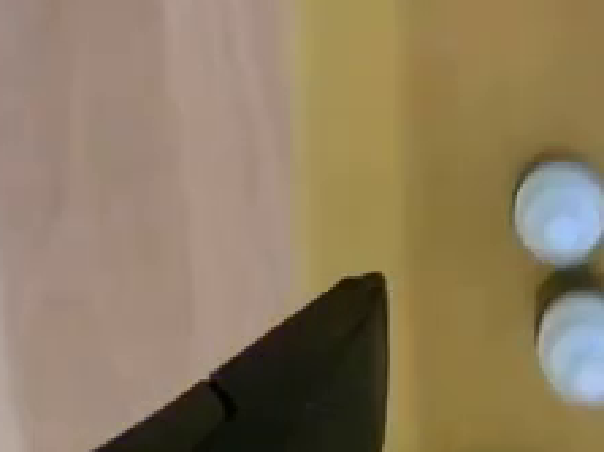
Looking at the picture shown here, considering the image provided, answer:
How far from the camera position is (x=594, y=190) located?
15.2 cm

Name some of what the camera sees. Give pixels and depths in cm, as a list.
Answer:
- caps [559, 215]: 15.0 cm

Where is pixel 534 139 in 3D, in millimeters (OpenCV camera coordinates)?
(52, -19, 190)

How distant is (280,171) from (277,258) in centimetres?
2.0

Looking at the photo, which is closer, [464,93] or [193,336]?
[464,93]

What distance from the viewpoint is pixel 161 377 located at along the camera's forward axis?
0.735ft

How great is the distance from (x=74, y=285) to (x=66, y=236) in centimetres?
1.2

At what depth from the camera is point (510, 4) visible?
7.31 inches

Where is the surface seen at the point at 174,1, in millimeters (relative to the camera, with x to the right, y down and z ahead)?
(-28, -52, 205)

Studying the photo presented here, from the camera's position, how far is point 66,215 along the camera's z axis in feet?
0.73

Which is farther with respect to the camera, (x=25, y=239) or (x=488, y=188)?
(x=25, y=239)

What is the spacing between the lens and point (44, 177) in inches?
8.72

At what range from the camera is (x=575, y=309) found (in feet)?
0.53

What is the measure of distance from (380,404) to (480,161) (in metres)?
0.10

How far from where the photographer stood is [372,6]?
7.63 inches

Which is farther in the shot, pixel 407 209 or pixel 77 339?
pixel 77 339

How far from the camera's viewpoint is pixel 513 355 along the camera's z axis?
0.20m
